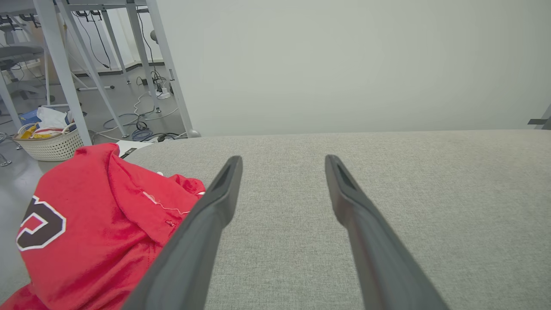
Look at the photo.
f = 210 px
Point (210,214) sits 7.2cm from the camera.
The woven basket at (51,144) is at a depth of 98.4cm.
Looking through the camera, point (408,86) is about 60.2cm away.
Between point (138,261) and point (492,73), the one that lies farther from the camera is point (492,73).
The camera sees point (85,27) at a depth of 192.4cm.
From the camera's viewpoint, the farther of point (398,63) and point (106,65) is point (106,65).
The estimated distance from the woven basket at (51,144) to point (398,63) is 151.2cm.
